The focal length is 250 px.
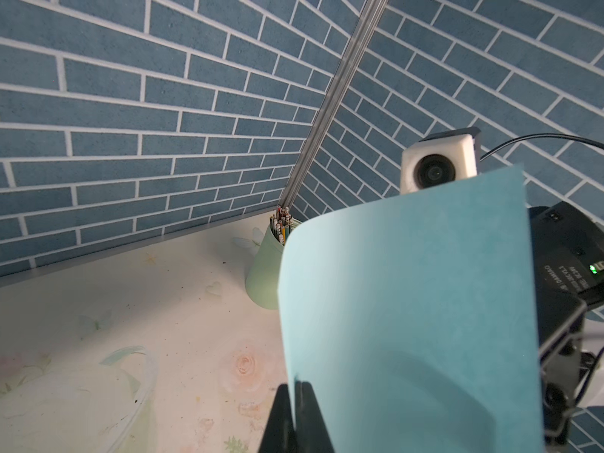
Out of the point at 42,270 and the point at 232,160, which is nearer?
the point at 42,270

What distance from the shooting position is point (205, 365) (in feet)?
1.286

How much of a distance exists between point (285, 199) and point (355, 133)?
0.972ft

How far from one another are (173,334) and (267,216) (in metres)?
0.423

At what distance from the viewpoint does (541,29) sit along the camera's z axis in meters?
0.470

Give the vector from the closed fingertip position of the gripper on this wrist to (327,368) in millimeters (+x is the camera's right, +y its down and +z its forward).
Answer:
(13, 0, 12)

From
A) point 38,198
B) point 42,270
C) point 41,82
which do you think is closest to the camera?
point 41,82

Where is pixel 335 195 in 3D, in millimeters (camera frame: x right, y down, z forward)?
(98, -83, 775)

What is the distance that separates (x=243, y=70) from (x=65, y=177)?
0.325 metres

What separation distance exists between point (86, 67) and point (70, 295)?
303 mm

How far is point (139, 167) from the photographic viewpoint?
1.418 ft

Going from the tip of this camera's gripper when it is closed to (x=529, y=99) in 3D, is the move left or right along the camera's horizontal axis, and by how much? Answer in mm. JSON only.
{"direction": "right", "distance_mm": 421}

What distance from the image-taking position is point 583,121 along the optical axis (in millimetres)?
460

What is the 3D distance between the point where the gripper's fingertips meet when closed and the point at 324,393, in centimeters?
1.7

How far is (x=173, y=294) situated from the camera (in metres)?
0.454

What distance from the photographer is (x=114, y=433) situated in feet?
0.951

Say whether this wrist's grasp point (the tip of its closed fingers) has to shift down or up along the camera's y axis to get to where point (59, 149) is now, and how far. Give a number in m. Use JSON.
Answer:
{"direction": "up", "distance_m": 0.152}

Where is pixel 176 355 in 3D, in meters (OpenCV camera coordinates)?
(-0.199, 0.191, 0.384)

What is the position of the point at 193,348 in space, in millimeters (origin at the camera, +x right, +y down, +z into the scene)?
(-179, 188, 403)

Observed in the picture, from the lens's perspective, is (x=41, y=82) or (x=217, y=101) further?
(x=217, y=101)

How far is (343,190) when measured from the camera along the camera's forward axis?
75.5cm

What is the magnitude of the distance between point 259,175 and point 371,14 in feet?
1.408

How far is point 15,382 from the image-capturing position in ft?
0.932

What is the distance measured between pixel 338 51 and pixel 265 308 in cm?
58.7

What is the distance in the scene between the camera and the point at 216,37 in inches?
15.87

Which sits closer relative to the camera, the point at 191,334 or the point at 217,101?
the point at 191,334

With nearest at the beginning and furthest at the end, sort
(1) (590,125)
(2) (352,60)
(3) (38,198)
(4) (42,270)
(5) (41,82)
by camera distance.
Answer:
(5) (41,82), (3) (38,198), (4) (42,270), (1) (590,125), (2) (352,60)
